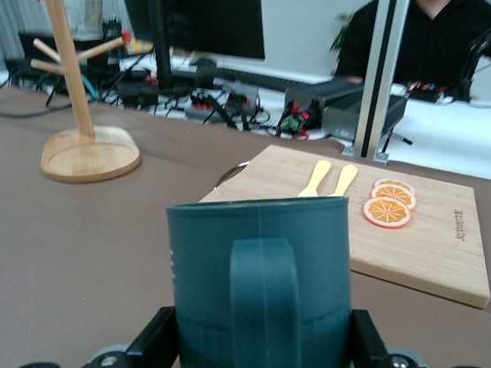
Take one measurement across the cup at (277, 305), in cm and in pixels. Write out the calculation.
Actual span ≈ 6.6 cm
Edges: (176, 309), (350, 303)
Apparent span = √((350 − 176)² + (309 − 303)²) = 174 px
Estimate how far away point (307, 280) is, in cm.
11.8
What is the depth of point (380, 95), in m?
0.54
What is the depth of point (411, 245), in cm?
37.4
